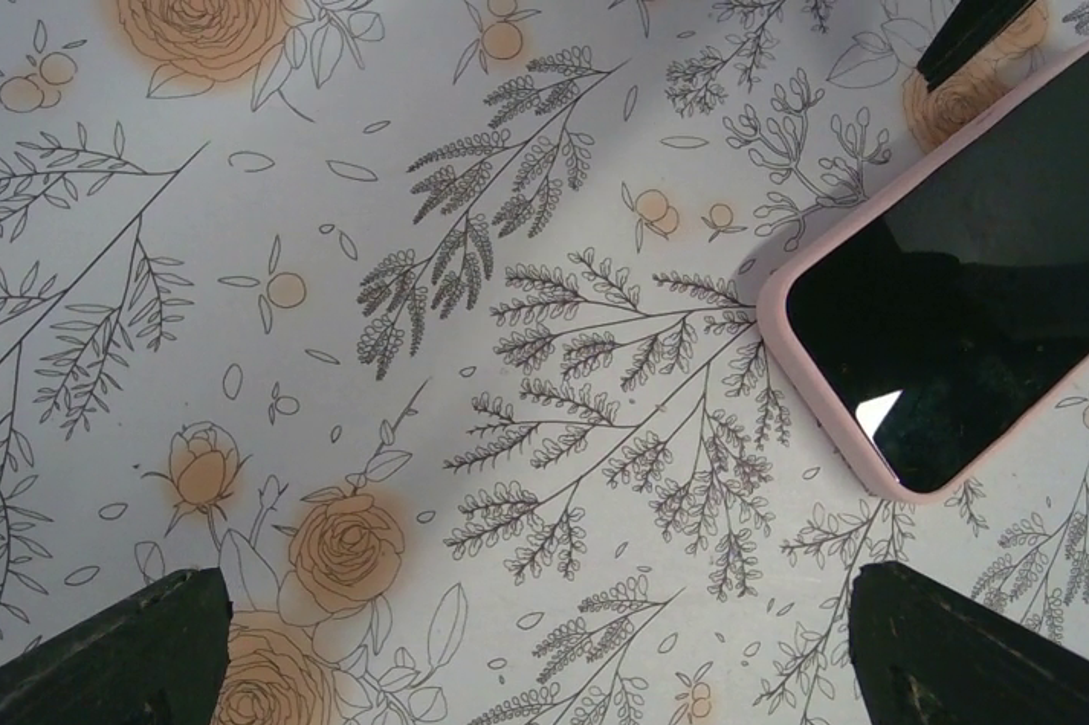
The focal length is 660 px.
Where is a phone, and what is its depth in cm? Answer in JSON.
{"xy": [941, 309], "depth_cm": 18.1}
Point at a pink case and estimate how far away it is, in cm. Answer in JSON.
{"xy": [788, 351], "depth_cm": 17.5}
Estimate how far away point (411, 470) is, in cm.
16.4
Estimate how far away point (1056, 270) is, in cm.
18.8
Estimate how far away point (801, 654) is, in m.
0.177
